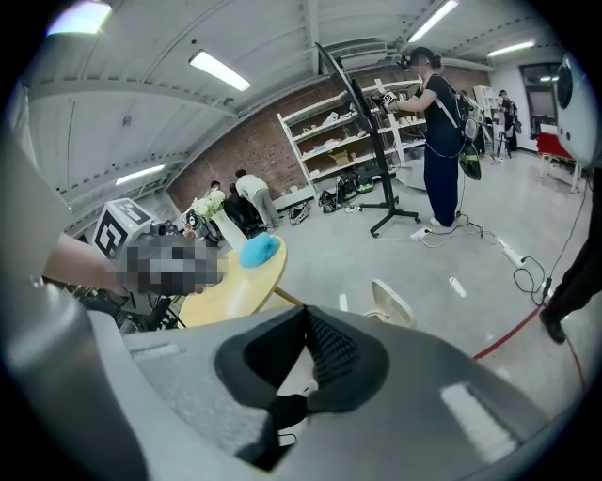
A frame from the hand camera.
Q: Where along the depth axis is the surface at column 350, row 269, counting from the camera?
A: 1.27 meters
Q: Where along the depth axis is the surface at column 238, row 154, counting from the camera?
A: 3.12 meters
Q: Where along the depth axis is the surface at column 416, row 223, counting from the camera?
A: 1.33 meters
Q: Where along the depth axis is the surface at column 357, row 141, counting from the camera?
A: 2.68 meters
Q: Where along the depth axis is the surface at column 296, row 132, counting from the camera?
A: 2.77 meters
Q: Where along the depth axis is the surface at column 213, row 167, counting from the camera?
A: 3.31 meters
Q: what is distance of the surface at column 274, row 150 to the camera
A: 3.05 meters
